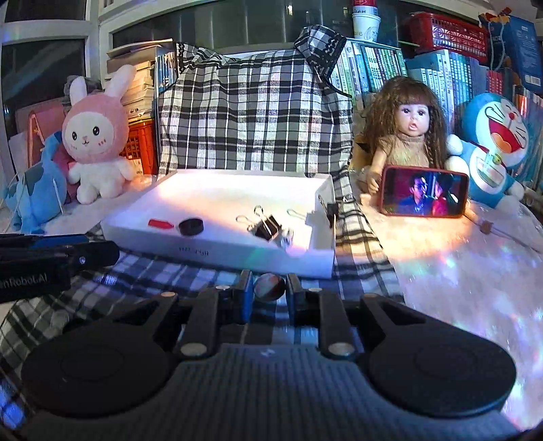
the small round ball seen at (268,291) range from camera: 12.6 centimetres.
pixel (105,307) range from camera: 20.6 centimetres.
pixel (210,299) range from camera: 8.2 centimetres.
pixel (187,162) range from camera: 48.9 centimetres.
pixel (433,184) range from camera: 34.0 centimetres.
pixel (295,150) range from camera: 46.4 centimetres.
